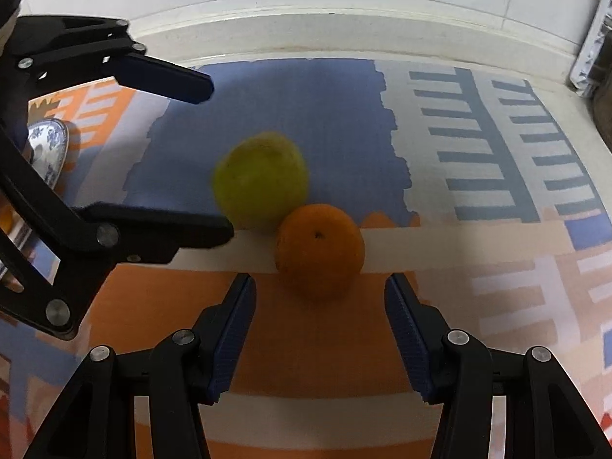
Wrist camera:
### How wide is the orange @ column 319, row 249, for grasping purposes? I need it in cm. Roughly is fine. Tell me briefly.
For the orange @ column 319, row 249, the width is 4 cm.

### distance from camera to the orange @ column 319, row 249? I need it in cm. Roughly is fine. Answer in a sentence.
Seen from the camera, the orange @ column 319, row 249 lies at a depth of 12 cm.

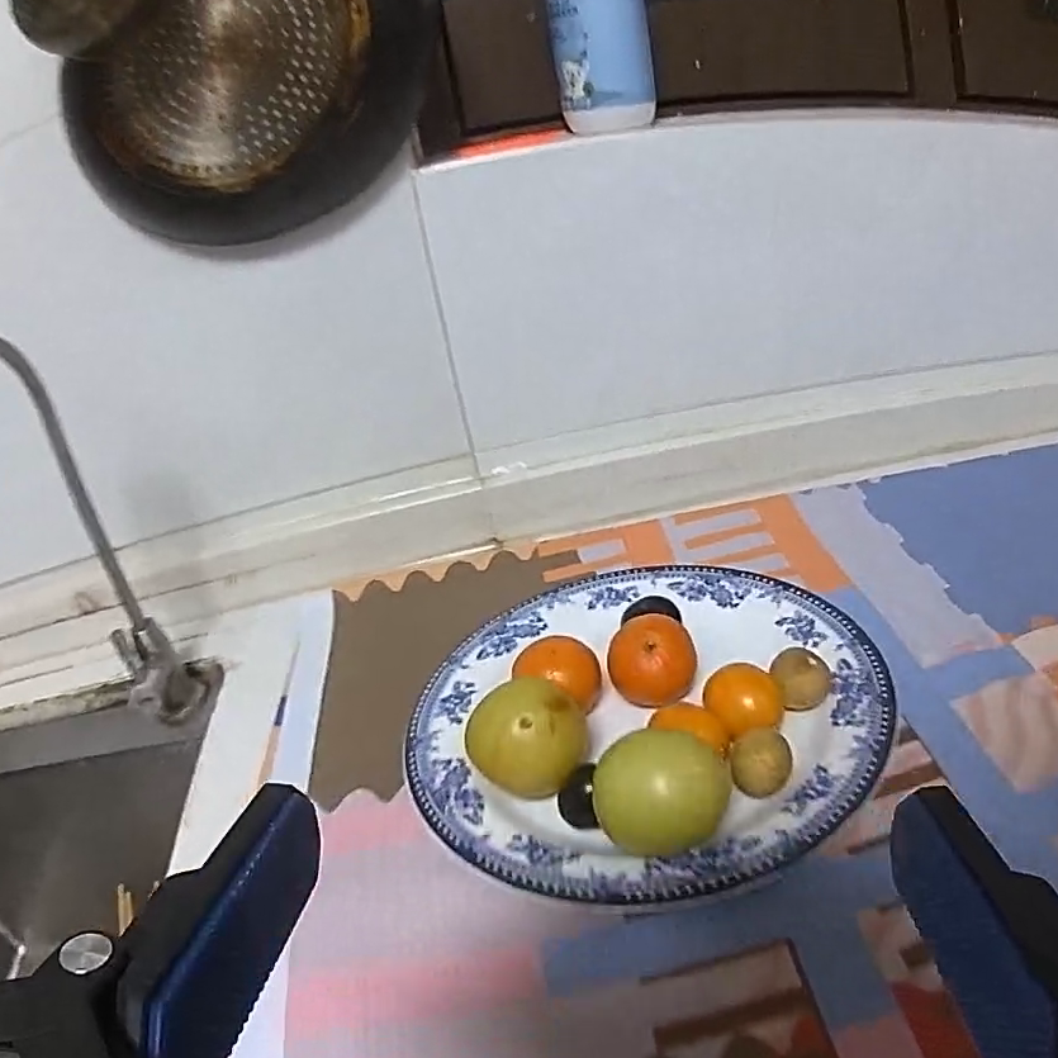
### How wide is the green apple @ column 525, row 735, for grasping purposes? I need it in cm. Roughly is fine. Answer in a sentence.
For the green apple @ column 525, row 735, the width is 5 cm.

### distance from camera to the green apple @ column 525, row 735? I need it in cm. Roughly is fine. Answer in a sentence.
Seen from the camera, the green apple @ column 525, row 735 lies at a depth of 29 cm.

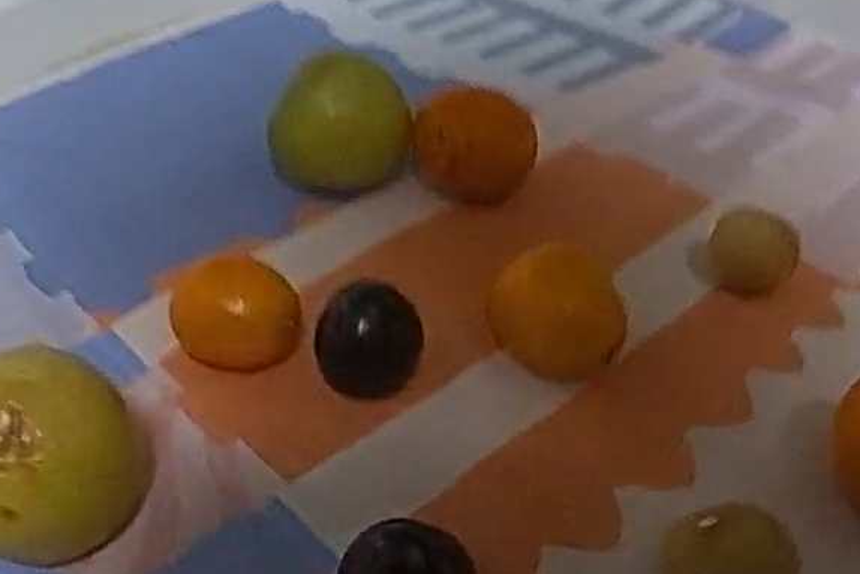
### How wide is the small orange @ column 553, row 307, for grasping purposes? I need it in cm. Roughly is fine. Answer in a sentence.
For the small orange @ column 553, row 307, the width is 3 cm.

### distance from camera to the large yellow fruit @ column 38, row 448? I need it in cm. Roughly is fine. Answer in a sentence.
Seen from the camera, the large yellow fruit @ column 38, row 448 lies at a depth of 18 cm.

